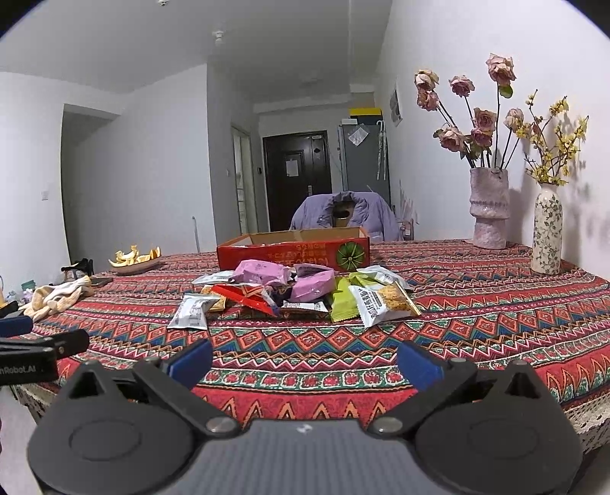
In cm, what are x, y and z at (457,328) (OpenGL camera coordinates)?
(17.7, -6.3, -29.7)

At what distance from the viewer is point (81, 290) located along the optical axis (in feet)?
1.717

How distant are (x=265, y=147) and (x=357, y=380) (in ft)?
17.136

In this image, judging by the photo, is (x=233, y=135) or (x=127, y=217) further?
(x=233, y=135)

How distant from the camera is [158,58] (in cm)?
207.5

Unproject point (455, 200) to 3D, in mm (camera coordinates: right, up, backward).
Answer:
(740, 378, -1251)

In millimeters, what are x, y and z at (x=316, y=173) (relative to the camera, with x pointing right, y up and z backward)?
(166, 1811, -4840)

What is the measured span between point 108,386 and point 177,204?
11.046 feet

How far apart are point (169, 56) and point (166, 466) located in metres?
3.503

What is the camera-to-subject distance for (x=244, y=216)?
163.48 inches

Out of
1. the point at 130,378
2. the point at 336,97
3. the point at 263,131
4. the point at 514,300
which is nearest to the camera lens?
the point at 130,378

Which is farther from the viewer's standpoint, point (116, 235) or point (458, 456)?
point (116, 235)

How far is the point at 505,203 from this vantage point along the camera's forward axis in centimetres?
64.4

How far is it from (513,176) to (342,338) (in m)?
0.804

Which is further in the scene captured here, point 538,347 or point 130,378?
point 538,347

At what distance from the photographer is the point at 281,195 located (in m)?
4.998

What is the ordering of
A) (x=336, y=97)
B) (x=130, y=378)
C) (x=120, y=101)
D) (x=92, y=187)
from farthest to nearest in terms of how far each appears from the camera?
(x=336, y=97), (x=92, y=187), (x=120, y=101), (x=130, y=378)

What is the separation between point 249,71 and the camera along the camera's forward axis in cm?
292.7

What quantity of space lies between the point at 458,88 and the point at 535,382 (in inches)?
28.54

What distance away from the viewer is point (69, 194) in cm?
308.5

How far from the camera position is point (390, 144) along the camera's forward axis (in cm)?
277.8

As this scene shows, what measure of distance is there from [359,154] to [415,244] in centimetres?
260.0

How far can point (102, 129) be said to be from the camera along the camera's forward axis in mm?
2785
